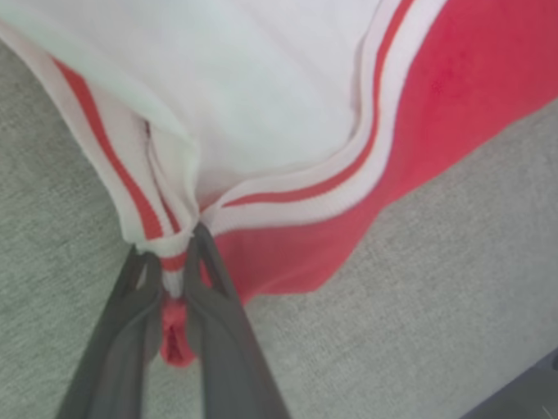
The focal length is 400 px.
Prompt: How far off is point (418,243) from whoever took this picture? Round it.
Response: Point (418,243) sits about 15 cm away.

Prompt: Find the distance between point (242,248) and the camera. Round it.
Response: 12 cm.

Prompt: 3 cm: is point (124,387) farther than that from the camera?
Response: Yes.

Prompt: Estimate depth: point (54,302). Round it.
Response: That's 10 cm.

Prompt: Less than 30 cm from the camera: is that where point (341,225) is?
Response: Yes.

